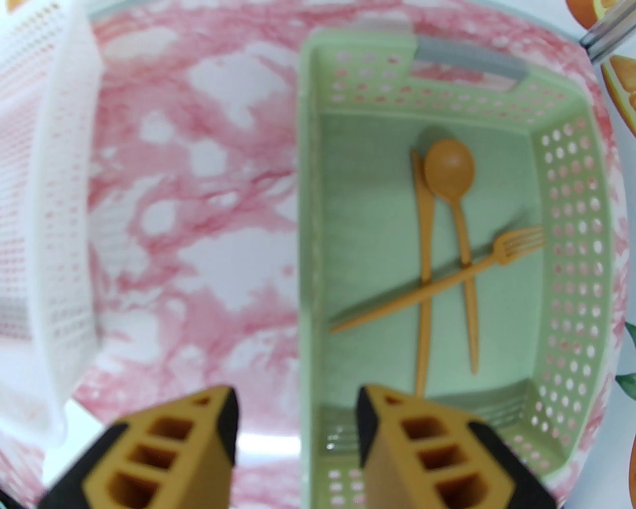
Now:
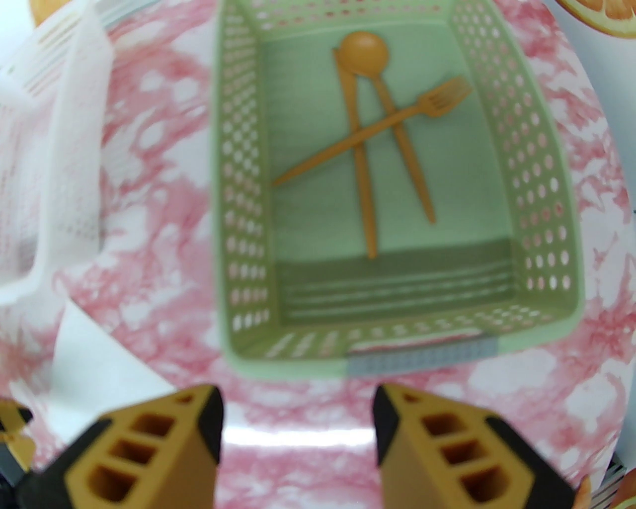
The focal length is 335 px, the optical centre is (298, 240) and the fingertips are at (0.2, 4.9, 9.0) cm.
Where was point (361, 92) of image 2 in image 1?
[437, 221]
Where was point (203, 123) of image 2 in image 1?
[237, 220]
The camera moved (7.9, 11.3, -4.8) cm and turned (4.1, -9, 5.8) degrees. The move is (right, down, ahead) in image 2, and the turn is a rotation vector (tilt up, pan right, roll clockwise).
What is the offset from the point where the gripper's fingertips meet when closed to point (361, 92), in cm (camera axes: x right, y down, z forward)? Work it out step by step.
Match in image 1: (437, 221)
Lens distortion: small
Without the rotation = (437, 221) rotated by (-4.1, 9, -5.8) degrees = (501, 227)
Shift in x = 501 - 361 = 140 px
Pixels from centre = 501 - 298 = 203 px
Depth = (focal length * move right - pixels from centre * move ahead) / shift = (335 * 7.9 - 203 * (-4.8)) / 140 = (2646.5 - (-974.4)) / 140 = 3620.9 / 140 = 25.9 cm
Right of the camera: about 5.4 cm
Down from the camera: about -12.5 cm
From the fingertips = (right, down, depth) - fingertips = (5.4, -12.5, 25.9) - (0.2, 4.9, 9.0) = (5.2, -17.4, 16.9) cm
Between the fingers? no
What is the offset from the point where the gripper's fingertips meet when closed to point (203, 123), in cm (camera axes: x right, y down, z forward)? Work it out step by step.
Match in image 1: (237, 220)
Lens distortion: too large to triangulate
Depth by eye: about 28.1 cm
Right of the camera: about -8.6 cm
Down from the camera: about -10.7 cm
From the fingertips = (right, down, depth) - fingertips = (-8.6, -10.7, 28.1) - (0.2, 4.9, 9.0) = (-8.8, -15.6, 19.1) cm
Between the fingers? no
